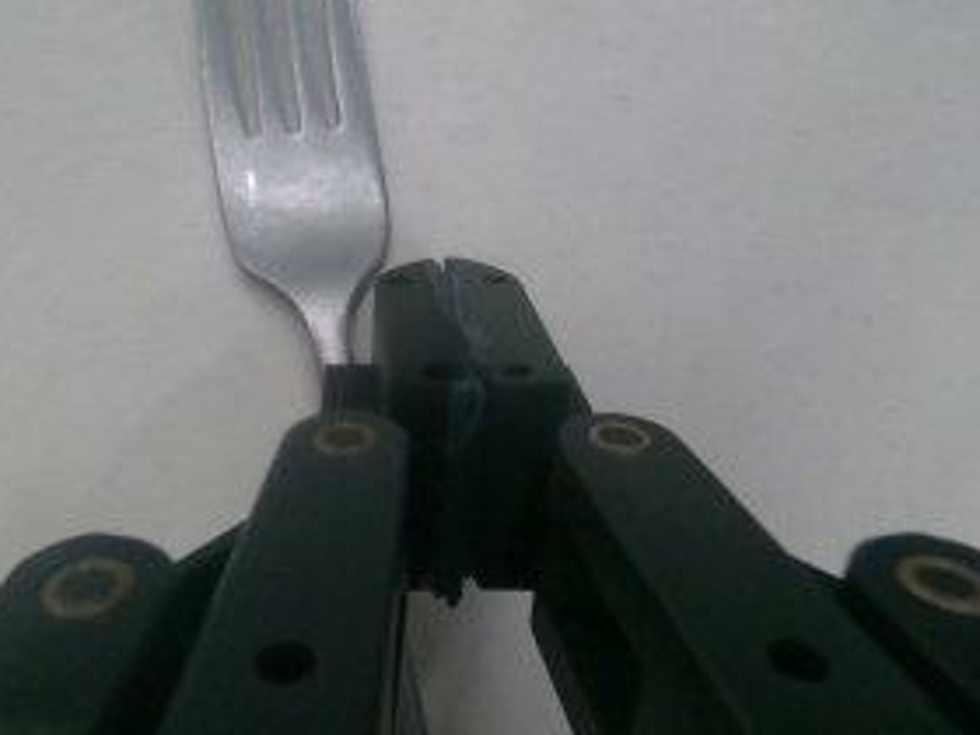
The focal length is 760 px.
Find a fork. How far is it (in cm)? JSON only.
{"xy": [302, 190], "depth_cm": 11.0}
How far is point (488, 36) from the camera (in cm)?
11.6
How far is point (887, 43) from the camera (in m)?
0.126
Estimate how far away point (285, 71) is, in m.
0.111
